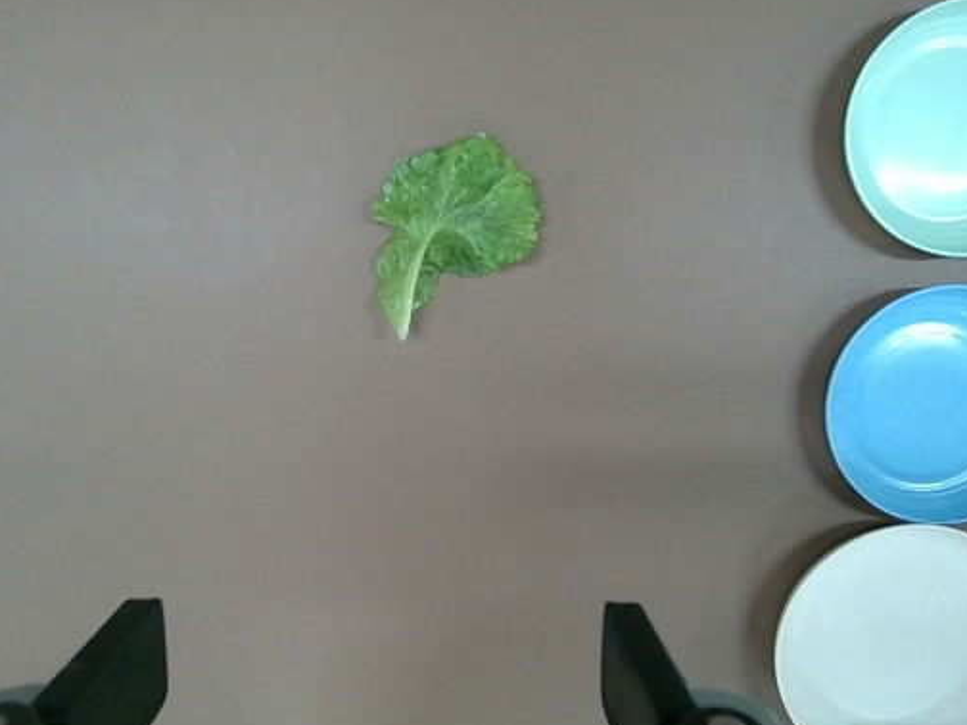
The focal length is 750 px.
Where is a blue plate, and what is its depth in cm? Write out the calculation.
Pixel: (939, 405)
Opposite edges: (931, 288), (931, 522)
Size in pixels = 522 - 288 = 234 px
Physical size: about 19.4 cm
Depth = focal length * physical size / size in pixels = 750 * 19.4 / 234 = 62.2 cm
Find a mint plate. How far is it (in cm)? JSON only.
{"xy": [950, 127], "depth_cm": 58.9}
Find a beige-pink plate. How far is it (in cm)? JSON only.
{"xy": [895, 643], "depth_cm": 63.7}
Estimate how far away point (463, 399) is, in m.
0.620
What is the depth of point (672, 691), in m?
0.115
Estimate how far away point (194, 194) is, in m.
0.601
